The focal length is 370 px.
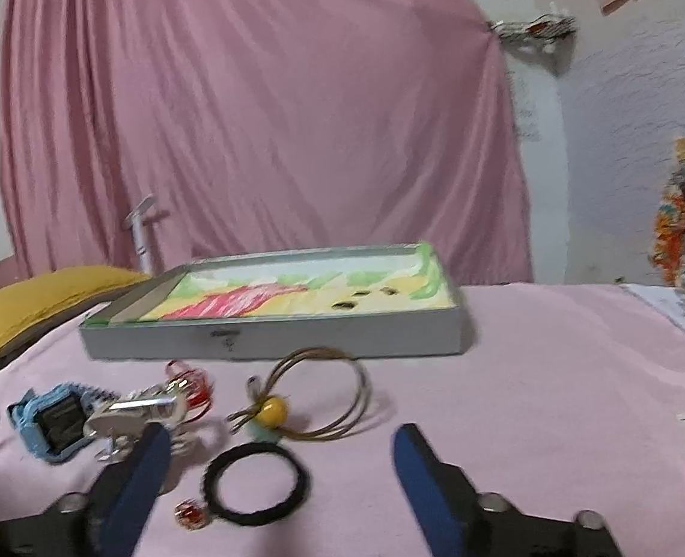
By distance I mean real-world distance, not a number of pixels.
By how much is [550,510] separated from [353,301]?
0.289m

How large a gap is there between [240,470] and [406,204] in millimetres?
1228

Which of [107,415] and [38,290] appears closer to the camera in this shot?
[107,415]

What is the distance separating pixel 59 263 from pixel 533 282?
2198mm

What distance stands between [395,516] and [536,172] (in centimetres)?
140.5

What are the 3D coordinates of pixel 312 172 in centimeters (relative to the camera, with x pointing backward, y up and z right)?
(-131.0, 38.5, -10.0)

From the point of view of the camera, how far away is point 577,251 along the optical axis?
4.048 ft

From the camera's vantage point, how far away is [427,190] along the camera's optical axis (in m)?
1.281

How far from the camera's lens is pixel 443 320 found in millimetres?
261

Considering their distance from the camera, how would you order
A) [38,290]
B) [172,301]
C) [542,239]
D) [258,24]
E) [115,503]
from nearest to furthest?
[115,503]
[172,301]
[38,290]
[258,24]
[542,239]

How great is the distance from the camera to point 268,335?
27.2 centimetres

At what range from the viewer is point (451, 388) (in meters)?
0.230

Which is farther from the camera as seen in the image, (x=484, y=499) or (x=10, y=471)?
(x=10, y=471)

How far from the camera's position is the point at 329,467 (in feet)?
0.553

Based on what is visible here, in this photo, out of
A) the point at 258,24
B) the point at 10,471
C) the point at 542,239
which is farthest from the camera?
the point at 542,239

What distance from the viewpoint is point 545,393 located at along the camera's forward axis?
0.690ft

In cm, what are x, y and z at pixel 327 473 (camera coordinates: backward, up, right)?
(-16.5, -9.6, -0.5)

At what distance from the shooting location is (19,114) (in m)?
1.220

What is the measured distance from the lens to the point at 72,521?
0.048 metres

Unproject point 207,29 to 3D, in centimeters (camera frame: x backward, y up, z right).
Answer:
(-114.5, 100.6, -46.5)

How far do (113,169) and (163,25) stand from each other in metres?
0.676

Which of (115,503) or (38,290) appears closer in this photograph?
(115,503)

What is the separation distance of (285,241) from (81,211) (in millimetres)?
989
